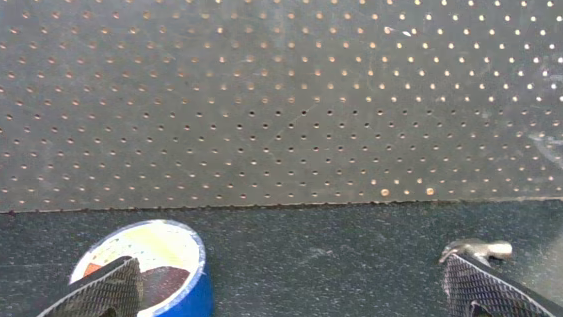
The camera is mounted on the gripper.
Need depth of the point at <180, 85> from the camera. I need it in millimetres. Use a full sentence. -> The depth of the point at <180, 85> is 313mm.
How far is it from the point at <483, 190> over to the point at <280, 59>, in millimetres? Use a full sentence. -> The point at <483, 190> and the point at <280, 59> sit about 269mm from each other.
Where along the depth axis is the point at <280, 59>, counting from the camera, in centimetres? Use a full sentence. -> The point at <280, 59> has a depth from the camera of 30.6cm.
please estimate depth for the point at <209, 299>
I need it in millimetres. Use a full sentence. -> Relative to the camera, the point at <209, 299> sits at a depth of 246mm.
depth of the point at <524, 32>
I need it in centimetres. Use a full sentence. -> The point at <524, 32> has a depth from the camera of 30.3cm.
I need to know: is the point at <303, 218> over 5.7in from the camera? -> yes
